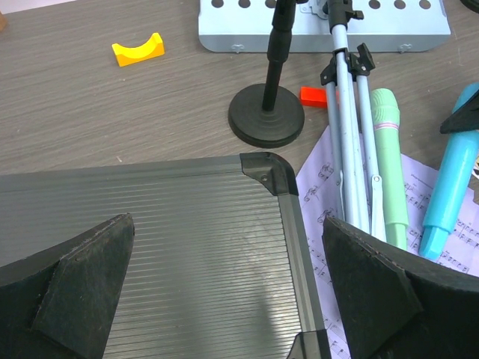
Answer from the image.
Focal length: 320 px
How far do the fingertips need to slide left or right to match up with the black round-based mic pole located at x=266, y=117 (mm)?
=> 51 mm to the right, roughly.
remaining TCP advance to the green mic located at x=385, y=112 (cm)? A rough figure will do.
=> The green mic located at x=385, y=112 is 26 cm ahead.
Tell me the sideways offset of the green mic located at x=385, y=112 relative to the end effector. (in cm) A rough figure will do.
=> Approximately 21 cm to the right.
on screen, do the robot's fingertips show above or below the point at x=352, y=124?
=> The robot's fingertips appear below the point at x=352, y=124 in the shot.
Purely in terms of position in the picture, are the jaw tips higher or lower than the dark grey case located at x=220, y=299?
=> In the picture, the jaw tips appear higher than the dark grey case located at x=220, y=299.
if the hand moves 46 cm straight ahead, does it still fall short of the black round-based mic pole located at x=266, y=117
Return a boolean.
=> False
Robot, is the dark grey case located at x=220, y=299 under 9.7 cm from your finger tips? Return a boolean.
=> False
